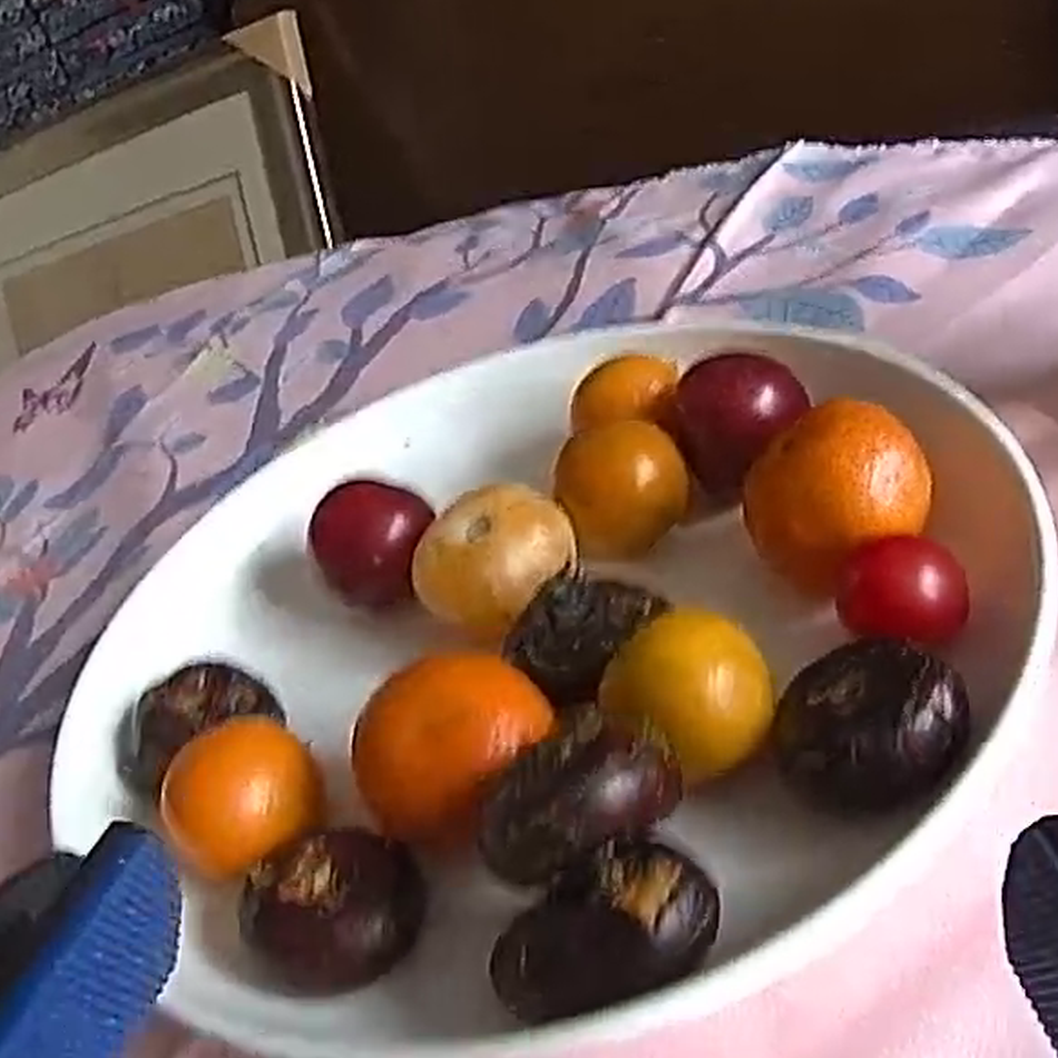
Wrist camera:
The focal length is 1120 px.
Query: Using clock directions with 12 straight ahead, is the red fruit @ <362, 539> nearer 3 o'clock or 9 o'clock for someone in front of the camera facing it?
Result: 3 o'clock
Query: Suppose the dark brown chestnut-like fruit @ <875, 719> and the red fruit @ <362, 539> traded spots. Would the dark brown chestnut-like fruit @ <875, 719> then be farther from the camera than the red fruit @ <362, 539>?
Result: yes
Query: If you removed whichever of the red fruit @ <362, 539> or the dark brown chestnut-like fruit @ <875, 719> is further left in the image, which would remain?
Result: the dark brown chestnut-like fruit
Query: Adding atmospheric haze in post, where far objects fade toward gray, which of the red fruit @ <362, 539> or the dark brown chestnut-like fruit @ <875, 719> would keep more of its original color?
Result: the dark brown chestnut-like fruit
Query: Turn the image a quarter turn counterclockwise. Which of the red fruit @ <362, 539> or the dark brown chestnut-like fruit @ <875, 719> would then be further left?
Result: the red fruit
